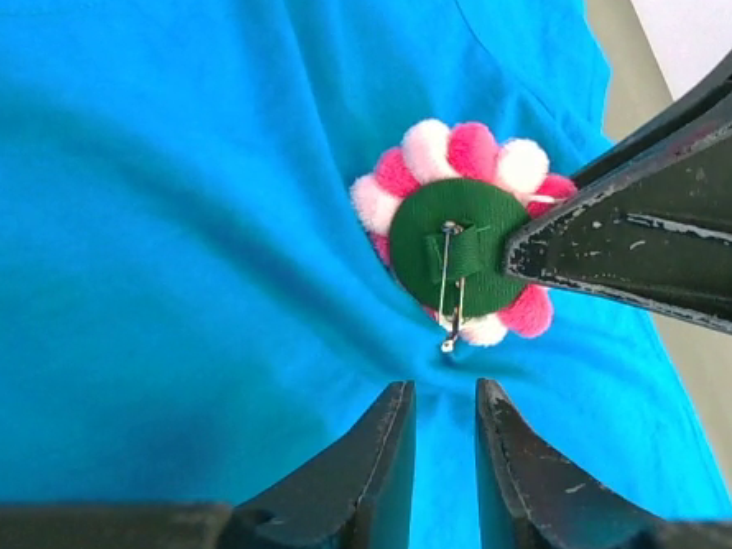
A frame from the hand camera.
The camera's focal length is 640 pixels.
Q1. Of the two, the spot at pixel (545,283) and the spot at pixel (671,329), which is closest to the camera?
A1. the spot at pixel (545,283)

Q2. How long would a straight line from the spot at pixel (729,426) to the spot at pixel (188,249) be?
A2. approx. 15.8 in

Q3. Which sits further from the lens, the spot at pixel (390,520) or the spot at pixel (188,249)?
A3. the spot at pixel (188,249)

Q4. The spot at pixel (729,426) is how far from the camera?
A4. approx. 16.0 in

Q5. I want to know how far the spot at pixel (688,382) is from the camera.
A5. approx. 14.4 in

